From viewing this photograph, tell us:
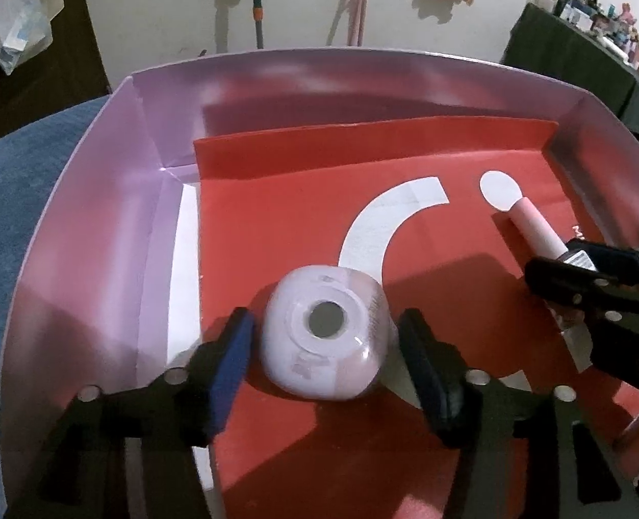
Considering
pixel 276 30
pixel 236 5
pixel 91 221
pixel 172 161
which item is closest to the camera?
pixel 91 221

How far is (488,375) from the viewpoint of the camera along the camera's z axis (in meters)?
0.07

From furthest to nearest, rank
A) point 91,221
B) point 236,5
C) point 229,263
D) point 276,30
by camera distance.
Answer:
point 276,30, point 236,5, point 229,263, point 91,221

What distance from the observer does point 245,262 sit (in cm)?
14.4

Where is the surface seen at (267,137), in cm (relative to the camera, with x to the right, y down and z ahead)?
(-2.7, -6.2, 15.2)

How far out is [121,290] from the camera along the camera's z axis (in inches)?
4.78

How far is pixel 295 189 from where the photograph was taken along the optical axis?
0.17 metres

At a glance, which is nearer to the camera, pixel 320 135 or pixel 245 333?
pixel 245 333

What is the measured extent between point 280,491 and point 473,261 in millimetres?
139

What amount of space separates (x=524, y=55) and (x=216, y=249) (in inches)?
60.53

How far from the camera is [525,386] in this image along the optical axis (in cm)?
11.5

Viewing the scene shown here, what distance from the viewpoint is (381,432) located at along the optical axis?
107mm

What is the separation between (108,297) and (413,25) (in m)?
1.37

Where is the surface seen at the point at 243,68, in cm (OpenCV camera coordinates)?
(-3.8, -9.2, 13.0)

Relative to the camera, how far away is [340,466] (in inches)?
3.92

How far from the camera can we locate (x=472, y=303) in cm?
13.7

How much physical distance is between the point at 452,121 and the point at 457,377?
5.99 inches

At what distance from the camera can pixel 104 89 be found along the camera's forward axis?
97.3 centimetres

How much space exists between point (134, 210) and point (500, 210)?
20.7 cm

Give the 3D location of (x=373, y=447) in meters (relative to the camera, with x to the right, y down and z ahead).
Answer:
(0.020, 0.072, 0.104)

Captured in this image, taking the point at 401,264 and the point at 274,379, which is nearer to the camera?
the point at 274,379

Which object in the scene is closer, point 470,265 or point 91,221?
point 91,221

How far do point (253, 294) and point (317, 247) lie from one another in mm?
38
